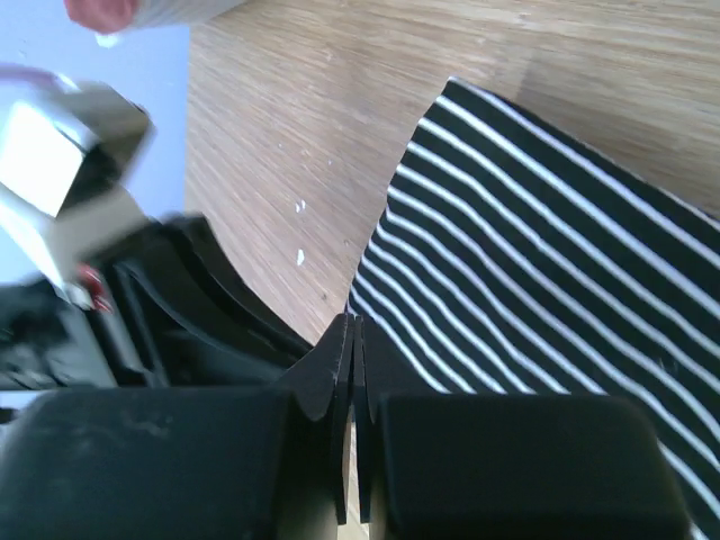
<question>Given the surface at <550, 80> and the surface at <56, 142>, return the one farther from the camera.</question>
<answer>The surface at <550, 80> is farther.</answer>
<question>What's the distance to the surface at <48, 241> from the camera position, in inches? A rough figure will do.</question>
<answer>Estimated at 6 in.</answer>
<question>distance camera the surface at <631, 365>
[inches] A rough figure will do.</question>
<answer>The surface at <631, 365> sits about 6 in away.</answer>
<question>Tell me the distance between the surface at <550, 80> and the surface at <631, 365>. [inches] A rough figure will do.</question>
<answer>It comes to 5 in.</answer>
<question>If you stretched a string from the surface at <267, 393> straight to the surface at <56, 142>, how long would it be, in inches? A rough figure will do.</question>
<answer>The distance is about 6 in.</answer>
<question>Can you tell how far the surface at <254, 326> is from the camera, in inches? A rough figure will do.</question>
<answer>8 in from the camera.</answer>
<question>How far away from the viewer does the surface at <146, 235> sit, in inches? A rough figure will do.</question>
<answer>Close to 7 in.</answer>
